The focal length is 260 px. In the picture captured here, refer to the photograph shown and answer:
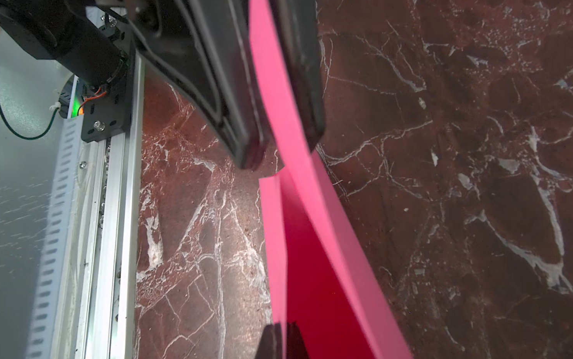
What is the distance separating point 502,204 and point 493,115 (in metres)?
0.07

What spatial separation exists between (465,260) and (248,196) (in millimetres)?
183

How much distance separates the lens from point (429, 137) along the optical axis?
0.23 meters

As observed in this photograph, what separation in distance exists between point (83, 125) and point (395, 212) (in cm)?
39.4

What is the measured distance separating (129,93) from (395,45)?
329 millimetres

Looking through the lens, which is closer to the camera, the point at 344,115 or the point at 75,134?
the point at 344,115

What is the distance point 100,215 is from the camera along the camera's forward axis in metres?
0.30

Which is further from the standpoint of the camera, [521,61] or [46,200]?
[46,200]

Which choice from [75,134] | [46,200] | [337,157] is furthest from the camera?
[75,134]

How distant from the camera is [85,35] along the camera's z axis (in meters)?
0.31

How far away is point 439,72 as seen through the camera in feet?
0.80

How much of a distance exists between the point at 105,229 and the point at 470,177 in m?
0.36

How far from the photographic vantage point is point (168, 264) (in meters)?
0.25

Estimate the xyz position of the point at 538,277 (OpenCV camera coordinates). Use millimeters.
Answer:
(167, 61, 175)

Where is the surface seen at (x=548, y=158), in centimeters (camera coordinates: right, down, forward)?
(19.2, -1.4, 19.7)

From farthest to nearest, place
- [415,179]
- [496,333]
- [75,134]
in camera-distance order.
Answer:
[75,134]
[415,179]
[496,333]

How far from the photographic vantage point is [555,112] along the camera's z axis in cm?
20.6

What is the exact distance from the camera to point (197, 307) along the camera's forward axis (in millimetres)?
230

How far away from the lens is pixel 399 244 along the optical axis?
0.20m

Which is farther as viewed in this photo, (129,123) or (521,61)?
(129,123)

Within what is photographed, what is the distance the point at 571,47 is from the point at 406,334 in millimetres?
250

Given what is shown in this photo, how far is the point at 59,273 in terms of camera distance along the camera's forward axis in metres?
0.28

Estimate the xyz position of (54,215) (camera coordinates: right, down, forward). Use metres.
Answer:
(-0.289, 0.042, 0.314)
